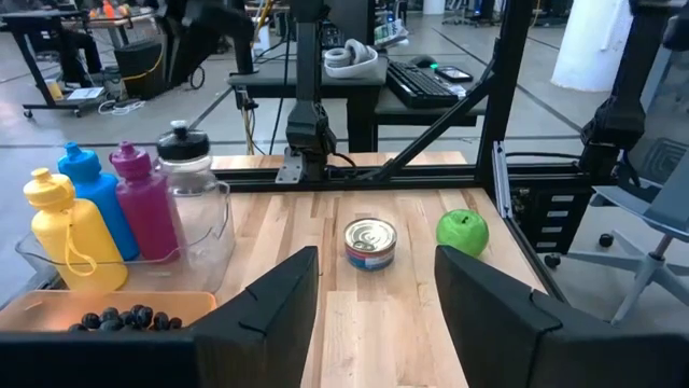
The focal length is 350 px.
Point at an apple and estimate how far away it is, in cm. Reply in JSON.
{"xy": [463, 226], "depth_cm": 52.6}
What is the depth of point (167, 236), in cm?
54.8
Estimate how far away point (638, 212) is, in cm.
123.2
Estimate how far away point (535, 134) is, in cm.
313.3
